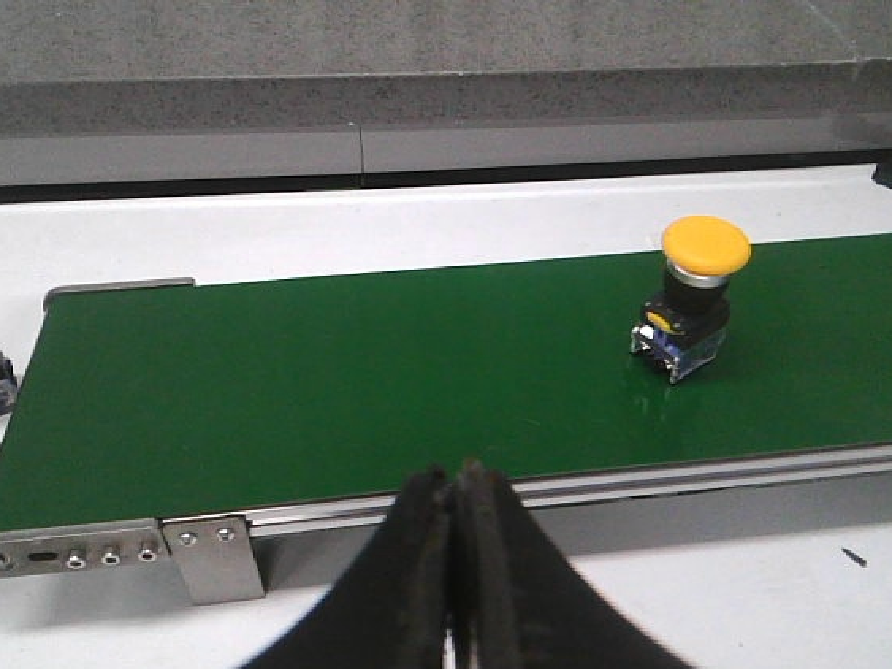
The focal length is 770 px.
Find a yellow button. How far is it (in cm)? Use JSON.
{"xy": [699, 244], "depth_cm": 34.1}
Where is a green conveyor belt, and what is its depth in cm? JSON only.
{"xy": [171, 403], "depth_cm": 36.7}
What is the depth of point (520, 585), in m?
0.082
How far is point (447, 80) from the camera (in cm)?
55.0
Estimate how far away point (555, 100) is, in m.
0.570
